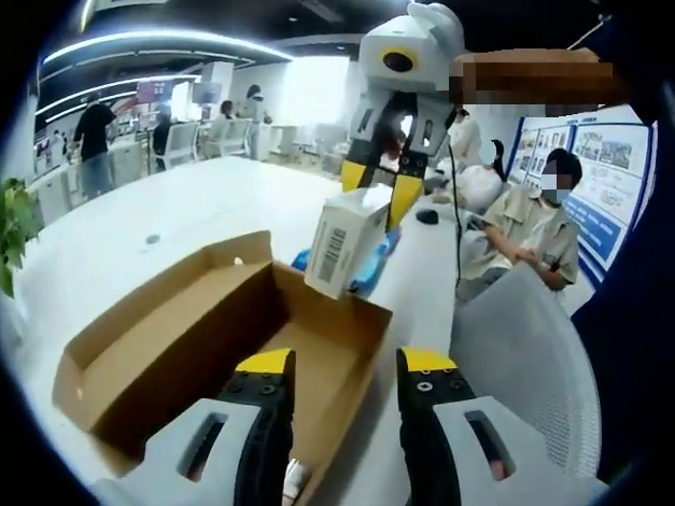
Input: I want the one farther from the camera, the person seen at x=533, y=230 or the white printed carton seen at x=345, y=243.
Output: the person
Input: How far into the scene is the spot at x=440, y=254, counting from the camera in cm?
Output: about 53.3 centimetres
Input: Which is the more faraway one, the spot at x=332, y=153 or the open brown cardboard shoe box seen at x=199, y=338?
Output: the spot at x=332, y=153
